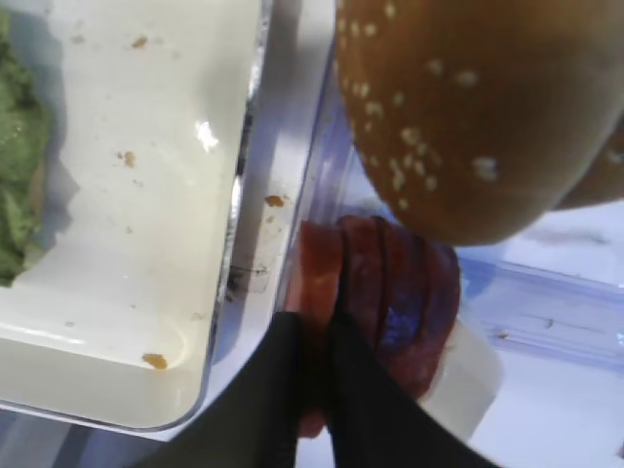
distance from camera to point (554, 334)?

~194 mm

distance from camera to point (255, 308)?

~198 mm

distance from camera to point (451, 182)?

~77 mm

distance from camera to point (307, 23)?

~149 mm

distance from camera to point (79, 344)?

~207 mm

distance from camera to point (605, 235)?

~174 mm

